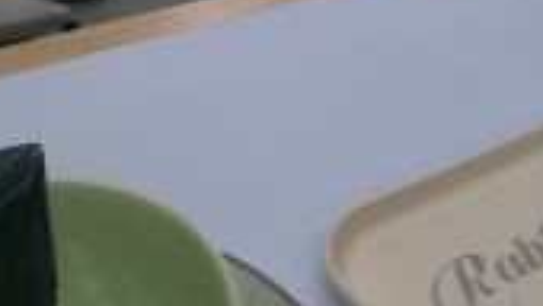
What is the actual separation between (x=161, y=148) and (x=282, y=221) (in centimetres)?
8.4

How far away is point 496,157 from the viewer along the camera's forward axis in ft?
0.987

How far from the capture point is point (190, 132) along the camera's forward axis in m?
0.349

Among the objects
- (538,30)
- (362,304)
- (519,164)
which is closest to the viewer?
(362,304)

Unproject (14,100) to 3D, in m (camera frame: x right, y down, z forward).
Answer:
(-0.141, -0.029, 0.383)

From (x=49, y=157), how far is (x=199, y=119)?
0.248 feet

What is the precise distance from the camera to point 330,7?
0.476m

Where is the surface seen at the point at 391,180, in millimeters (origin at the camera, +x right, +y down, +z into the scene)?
(53, 12, 306)

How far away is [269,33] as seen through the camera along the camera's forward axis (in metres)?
0.447

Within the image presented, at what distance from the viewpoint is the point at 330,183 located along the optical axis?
1.006 ft

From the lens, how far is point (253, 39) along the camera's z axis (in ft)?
1.439

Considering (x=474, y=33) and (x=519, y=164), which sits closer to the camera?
(x=519, y=164)

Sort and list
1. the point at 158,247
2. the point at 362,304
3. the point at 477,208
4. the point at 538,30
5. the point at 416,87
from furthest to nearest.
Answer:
the point at 538,30 > the point at 416,87 > the point at 477,208 > the point at 362,304 > the point at 158,247

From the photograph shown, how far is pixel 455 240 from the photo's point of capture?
267 mm

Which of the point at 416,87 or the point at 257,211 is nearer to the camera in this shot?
the point at 257,211

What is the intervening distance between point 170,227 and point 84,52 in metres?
0.331

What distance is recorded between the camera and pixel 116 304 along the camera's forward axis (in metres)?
0.198

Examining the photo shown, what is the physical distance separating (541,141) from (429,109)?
0.062 m

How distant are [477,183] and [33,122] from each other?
8.83 inches

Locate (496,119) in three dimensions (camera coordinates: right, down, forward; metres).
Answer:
(0.113, -0.017, 0.344)

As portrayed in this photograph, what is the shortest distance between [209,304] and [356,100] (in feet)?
0.704

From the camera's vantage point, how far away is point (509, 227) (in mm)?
273

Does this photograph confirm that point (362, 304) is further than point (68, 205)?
Yes
